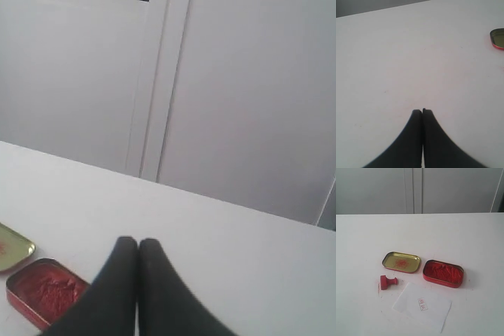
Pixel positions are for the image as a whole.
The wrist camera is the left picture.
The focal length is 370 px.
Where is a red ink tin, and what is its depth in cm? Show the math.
Location: (46, 290)
Endpoints: (19, 312), (64, 267)
Apparent span = sqrt((64 - 19)^2 + (312 - 267)^2) = 64 px
Actual span ≈ 8.2 cm
Depth = focal length * actual span / apparent span = 370 * 8.2 / 64 = 47.4 cm
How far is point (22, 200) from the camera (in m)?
0.711
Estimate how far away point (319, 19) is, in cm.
81.9
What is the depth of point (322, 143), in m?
0.899
